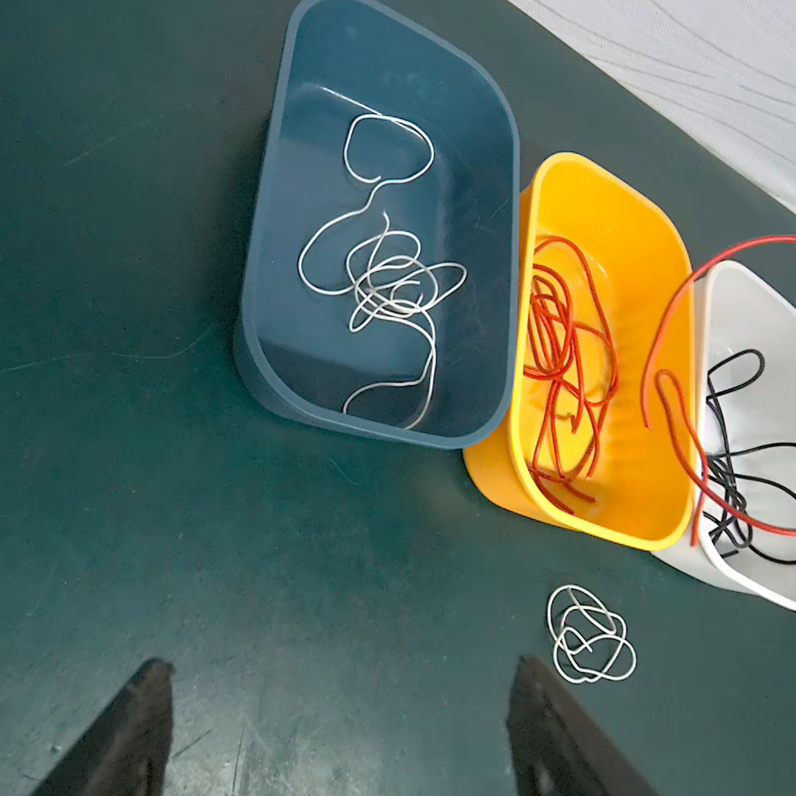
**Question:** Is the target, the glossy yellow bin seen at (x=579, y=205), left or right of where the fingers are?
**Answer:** right

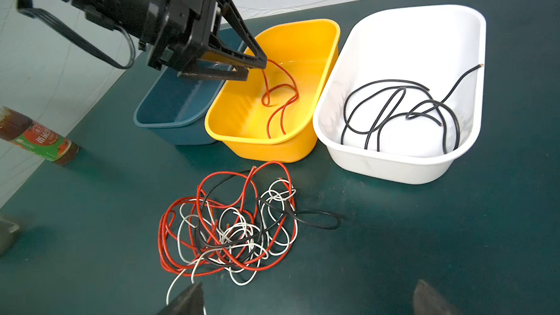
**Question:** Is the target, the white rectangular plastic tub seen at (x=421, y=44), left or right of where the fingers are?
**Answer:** right

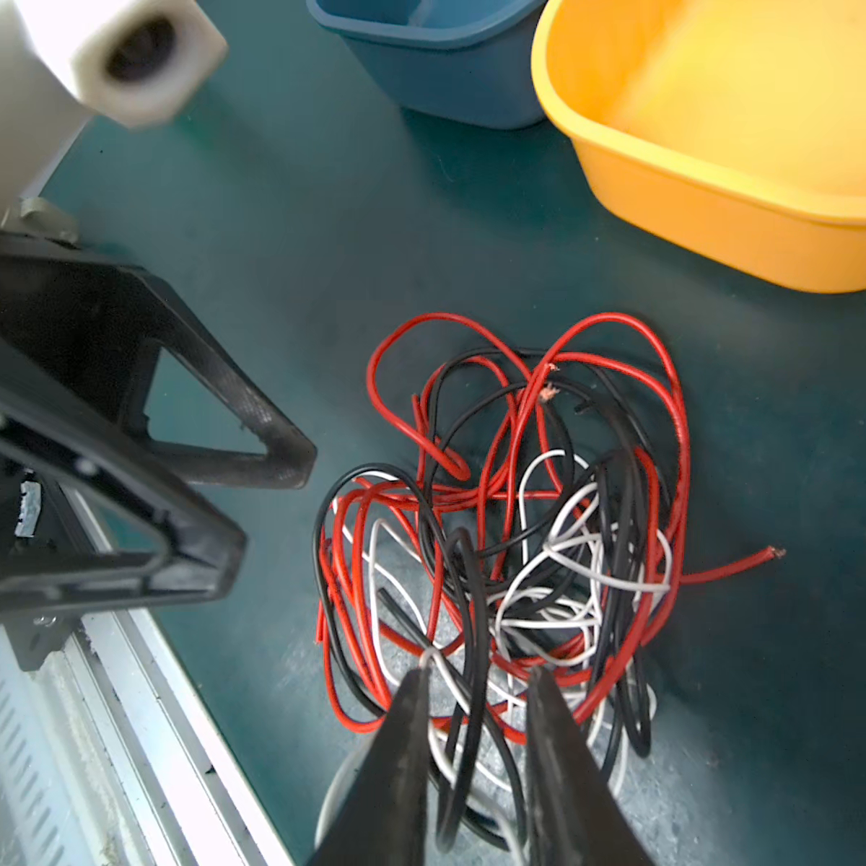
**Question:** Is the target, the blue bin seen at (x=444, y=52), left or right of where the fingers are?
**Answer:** left

